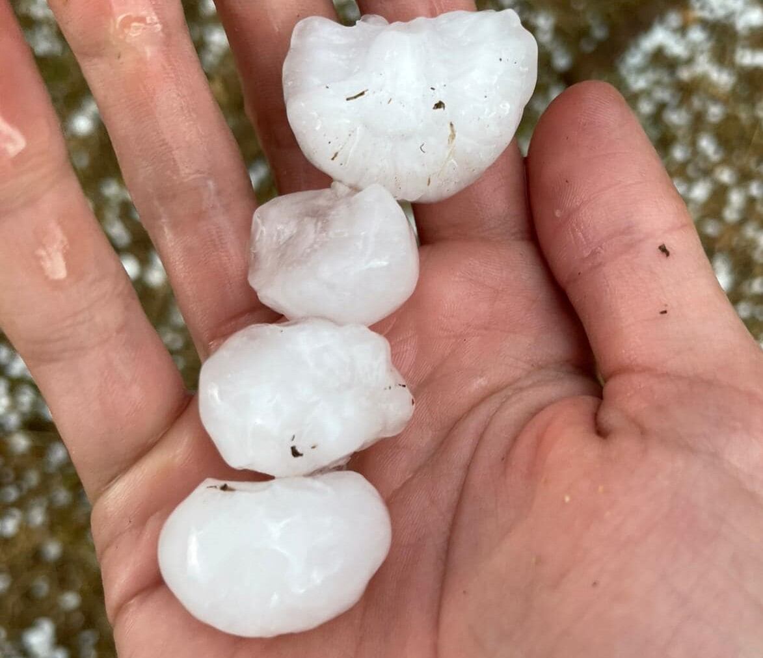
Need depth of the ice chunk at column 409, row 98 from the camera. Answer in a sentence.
The ice chunk at column 409, row 98 appears at a camera distance of 19.3 centimetres.

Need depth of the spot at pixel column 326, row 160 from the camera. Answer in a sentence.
The spot at pixel column 326, row 160 appears at a camera distance of 19.9 centimetres.

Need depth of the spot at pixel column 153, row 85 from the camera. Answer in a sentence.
The spot at pixel column 153, row 85 appears at a camera distance of 20.5 centimetres.

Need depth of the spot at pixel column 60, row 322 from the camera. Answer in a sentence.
The spot at pixel column 60, row 322 appears at a camera distance of 19.9 centimetres.

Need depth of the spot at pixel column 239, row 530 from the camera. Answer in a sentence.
The spot at pixel column 239, row 530 appears at a camera distance of 18.0 centimetres.

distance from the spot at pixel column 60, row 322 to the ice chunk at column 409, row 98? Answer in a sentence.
The distance from the spot at pixel column 60, row 322 to the ice chunk at column 409, row 98 is 6.8 centimetres.

